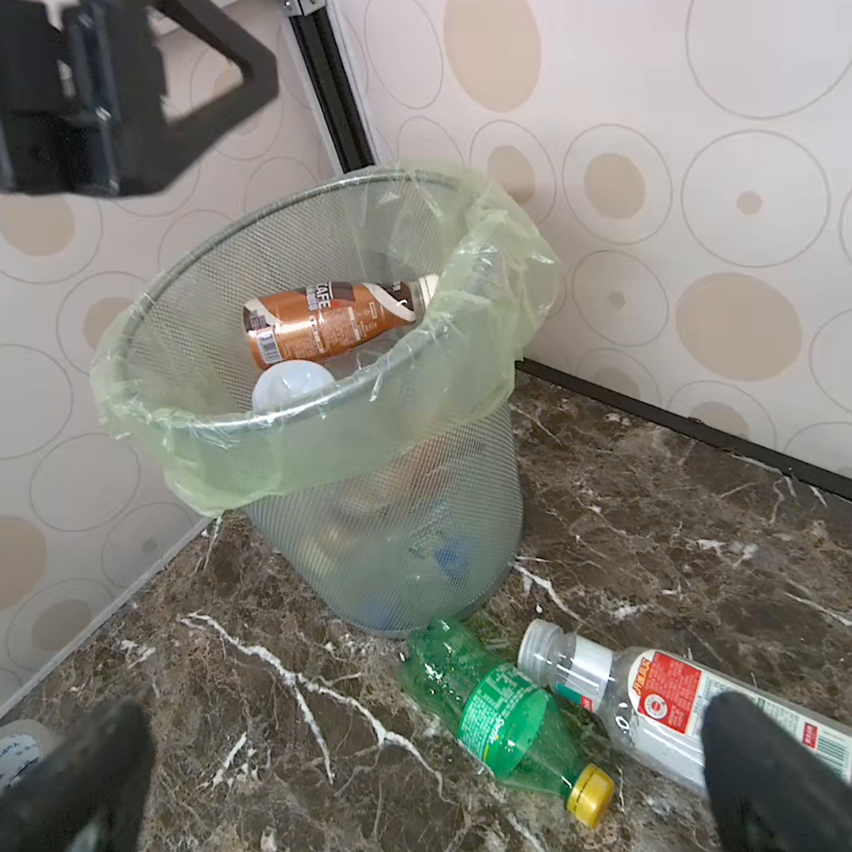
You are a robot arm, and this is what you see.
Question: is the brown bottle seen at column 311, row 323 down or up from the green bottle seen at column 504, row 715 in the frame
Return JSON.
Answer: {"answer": "up"}

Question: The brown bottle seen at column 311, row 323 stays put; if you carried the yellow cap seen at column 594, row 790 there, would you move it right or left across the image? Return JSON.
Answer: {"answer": "left"}

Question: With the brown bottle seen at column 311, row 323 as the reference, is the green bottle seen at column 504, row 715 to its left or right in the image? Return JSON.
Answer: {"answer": "right"}

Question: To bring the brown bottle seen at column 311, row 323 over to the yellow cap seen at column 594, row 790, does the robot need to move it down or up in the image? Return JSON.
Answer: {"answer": "down"}

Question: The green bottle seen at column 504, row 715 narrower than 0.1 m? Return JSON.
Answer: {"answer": true}

